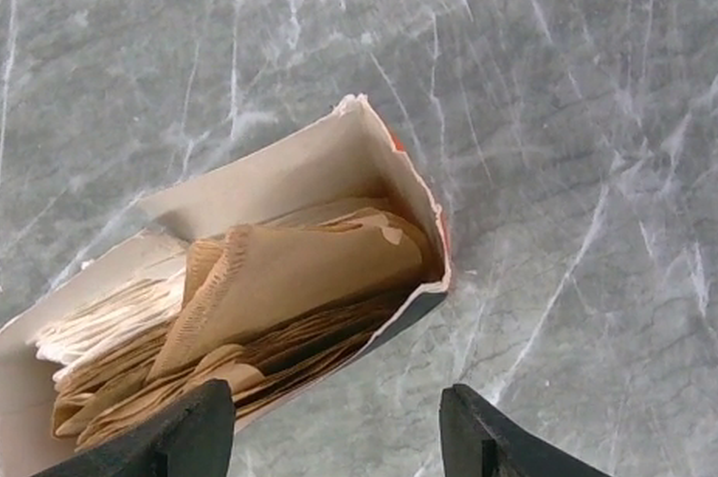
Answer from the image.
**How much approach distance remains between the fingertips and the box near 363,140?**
around 5.7 cm

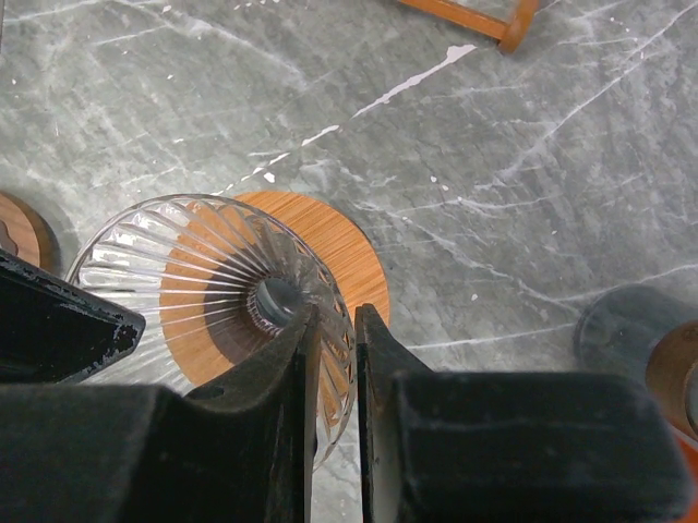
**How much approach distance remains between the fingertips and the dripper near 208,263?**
around 2.9 cm

